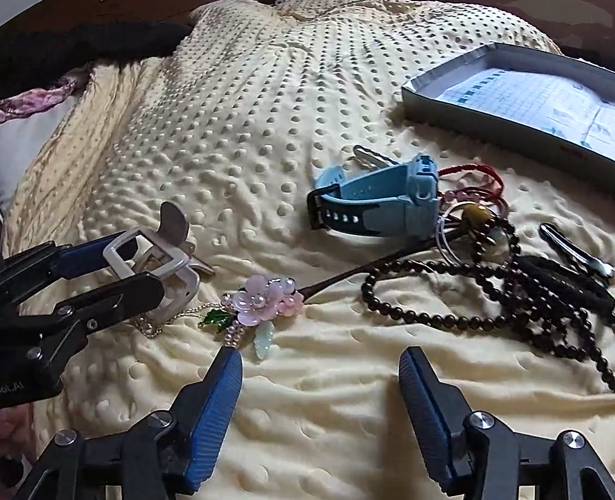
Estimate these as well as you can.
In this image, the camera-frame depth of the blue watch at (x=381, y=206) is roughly 17 centimeters.
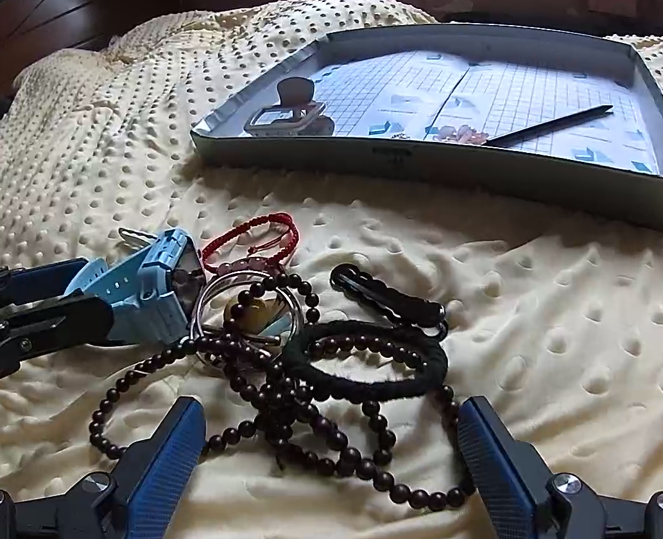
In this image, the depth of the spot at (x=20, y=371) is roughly 16 centimeters.
